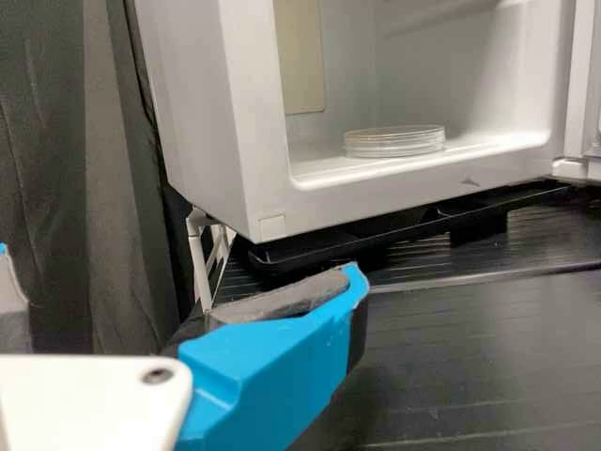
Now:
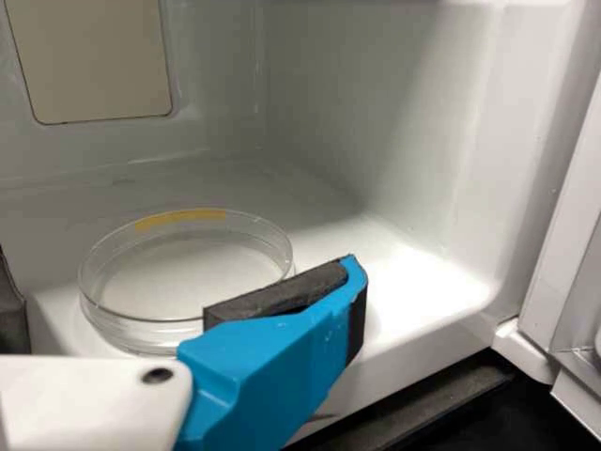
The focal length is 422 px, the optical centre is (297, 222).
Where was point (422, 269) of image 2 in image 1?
[506, 140]
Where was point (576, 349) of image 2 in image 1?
[593, 143]
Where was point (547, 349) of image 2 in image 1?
[580, 156]
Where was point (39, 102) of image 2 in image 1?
hidden
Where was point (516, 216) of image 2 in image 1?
[552, 92]
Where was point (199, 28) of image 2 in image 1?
[341, 56]
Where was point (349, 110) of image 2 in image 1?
[446, 79]
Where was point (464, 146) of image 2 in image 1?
[519, 69]
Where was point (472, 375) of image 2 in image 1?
[544, 188]
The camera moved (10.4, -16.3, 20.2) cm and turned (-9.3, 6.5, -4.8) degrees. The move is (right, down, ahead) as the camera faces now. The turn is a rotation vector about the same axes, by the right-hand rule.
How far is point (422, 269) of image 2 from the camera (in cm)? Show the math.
Match in image 1: (506, 140)
Lens distortion: small
With the camera's turn undone = (506, 140) rotated by (9.3, -6.5, 4.8) degrees = (465, 88)
Disparity in y = 88 - 269 = -181 px
Pixels from centre = 88 - 222 = -134 px
Depth = (focal length · move down - pixels from centre · move ahead) / disparity = (422 · (-16.3) - (-134) · 20.2) / (-181) = (-6878.6 - (-2706.8)) / (-181) = -4171.8 / (-181) = 23.0 cm
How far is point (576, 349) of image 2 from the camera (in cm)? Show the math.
Match in image 1: (593, 143)
Lens distortion: small
With the camera's turn undone = (593, 143) rotated by (9.3, -6.5, 4.8) degrees = (544, 100)
Disparity in y = 100 - 349 = -249 px
Pixels from centre = 100 - 222 = -122 px
Depth = (focal length · move down - pixels from centre · move ahead) / disparity = (422 · (-16.3) - (-122) · 20.2) / (-249) = (-6878.6 - (-2464.4)) / (-249) = -4414.2 / (-249) = 17.7 cm
